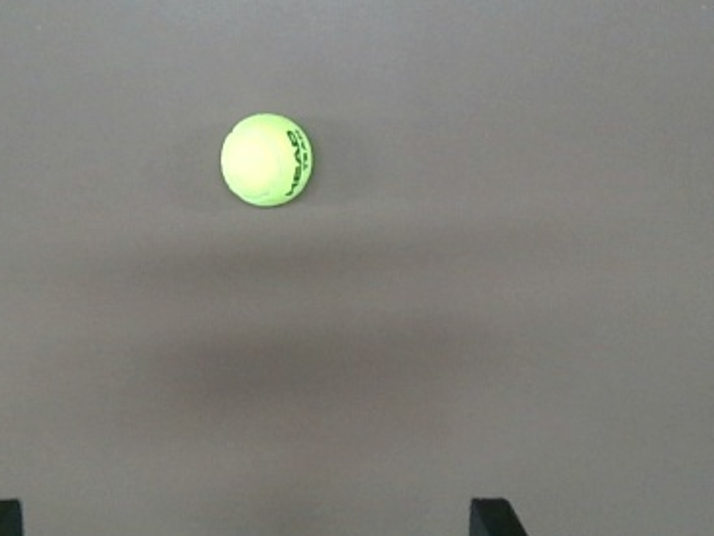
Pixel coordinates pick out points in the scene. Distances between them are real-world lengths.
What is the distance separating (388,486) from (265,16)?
1.287ft

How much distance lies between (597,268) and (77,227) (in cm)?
40.9

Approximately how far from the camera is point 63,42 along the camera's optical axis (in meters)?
0.544

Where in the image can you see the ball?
(267, 161)

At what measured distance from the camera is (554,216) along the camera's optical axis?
1.954 ft

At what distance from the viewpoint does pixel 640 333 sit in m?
0.622

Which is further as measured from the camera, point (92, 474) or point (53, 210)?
point (92, 474)

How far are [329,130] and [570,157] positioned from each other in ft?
0.603

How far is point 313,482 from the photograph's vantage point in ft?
2.117

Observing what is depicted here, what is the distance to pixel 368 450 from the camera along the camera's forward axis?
0.640 m

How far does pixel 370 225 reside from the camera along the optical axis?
592mm

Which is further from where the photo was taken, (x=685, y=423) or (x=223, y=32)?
(x=685, y=423)

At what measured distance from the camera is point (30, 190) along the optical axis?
1.874ft

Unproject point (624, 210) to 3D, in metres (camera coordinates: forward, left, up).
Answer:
(0.597, -0.205, 0.045)

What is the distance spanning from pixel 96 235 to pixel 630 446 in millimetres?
465

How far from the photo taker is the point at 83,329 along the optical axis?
0.602 metres

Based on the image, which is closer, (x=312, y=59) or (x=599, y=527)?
(x=312, y=59)

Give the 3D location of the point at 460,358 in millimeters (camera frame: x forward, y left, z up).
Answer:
(622, -82, -72)
